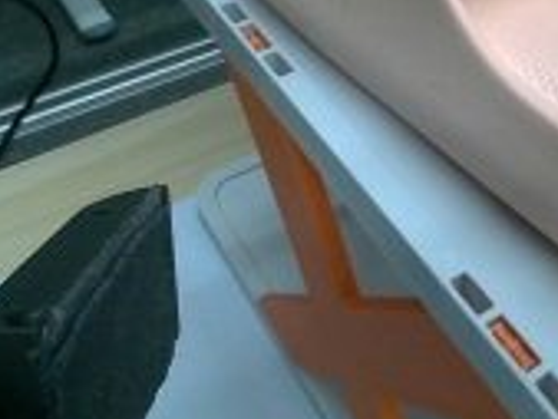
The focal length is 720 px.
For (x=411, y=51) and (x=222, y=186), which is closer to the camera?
(x=411, y=51)

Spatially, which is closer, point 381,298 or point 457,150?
point 457,150

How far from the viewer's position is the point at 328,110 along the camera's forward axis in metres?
0.178

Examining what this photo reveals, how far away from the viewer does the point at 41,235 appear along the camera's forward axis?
16.06 inches

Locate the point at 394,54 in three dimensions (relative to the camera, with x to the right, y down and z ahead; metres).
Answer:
(0.027, -0.036, 0.163)

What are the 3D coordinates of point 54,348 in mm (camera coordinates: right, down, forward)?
(-19, 12, 64)

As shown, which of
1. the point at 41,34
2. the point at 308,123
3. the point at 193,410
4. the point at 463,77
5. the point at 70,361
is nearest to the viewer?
the point at 70,361

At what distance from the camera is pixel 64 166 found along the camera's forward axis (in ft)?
1.440

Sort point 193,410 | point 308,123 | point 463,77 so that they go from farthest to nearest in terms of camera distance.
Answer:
1. point 193,410
2. point 308,123
3. point 463,77

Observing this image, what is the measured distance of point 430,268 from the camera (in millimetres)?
148

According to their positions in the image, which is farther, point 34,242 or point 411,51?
point 34,242

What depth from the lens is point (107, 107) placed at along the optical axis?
141.2 cm

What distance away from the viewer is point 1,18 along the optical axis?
159.6 centimetres

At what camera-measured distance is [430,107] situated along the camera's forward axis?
0.158 m

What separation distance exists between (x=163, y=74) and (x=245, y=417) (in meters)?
1.228

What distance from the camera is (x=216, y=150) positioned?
17.33 inches

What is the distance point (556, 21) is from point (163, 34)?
1.451 metres

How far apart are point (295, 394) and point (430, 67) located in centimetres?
19.8

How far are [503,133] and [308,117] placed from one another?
52mm

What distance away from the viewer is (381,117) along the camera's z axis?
0.576ft

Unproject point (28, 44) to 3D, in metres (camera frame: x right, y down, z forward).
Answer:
(-0.511, -0.343, 1.541)

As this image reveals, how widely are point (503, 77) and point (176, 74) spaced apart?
136.4cm

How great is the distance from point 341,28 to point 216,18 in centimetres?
4.9
